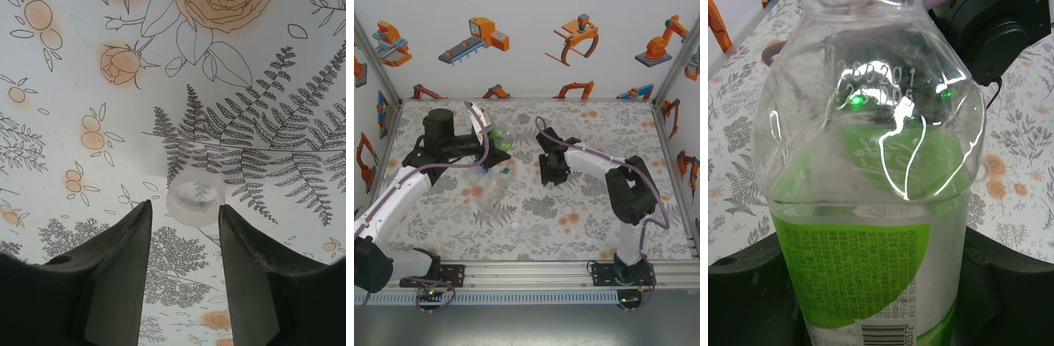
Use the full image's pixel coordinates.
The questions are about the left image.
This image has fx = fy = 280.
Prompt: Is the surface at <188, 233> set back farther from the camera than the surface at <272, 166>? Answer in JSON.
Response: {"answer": true}

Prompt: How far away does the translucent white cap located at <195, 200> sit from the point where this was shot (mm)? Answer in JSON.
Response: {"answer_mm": 168}

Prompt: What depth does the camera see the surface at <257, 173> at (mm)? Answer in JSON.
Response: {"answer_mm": 151}

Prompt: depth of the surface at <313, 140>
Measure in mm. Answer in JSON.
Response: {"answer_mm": 136}

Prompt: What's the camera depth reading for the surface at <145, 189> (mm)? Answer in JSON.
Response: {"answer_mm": 169}

